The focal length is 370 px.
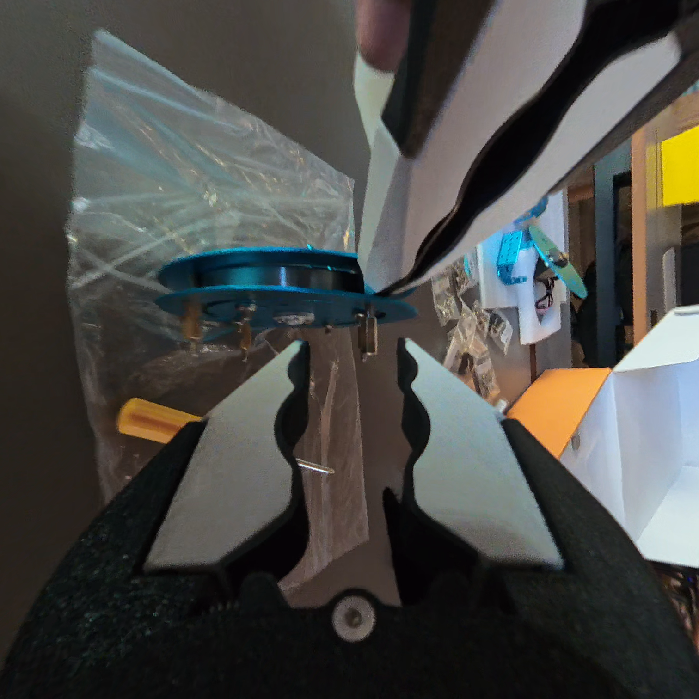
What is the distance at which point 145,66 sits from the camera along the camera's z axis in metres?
0.208

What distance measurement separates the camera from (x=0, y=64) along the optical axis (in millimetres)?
170

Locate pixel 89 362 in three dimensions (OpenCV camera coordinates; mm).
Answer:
(-124, 7, 181)

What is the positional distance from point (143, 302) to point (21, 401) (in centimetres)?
6.8

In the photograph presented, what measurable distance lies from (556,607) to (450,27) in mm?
98

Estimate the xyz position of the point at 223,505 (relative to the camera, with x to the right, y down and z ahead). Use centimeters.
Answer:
(-2.4, 3.0, 7.0)

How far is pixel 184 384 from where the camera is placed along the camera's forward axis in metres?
0.209

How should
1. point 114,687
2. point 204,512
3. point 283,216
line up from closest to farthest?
point 114,687 < point 204,512 < point 283,216

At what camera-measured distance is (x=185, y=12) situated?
0.734ft

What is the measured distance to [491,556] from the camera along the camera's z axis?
60 millimetres

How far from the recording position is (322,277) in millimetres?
138

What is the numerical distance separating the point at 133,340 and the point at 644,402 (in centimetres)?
70.1

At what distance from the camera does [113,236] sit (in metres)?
0.192

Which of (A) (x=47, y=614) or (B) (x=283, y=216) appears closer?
(A) (x=47, y=614)

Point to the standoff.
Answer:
(367,331)

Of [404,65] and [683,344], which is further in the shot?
[683,344]

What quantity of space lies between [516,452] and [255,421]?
0.062 meters

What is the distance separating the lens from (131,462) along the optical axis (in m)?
0.189
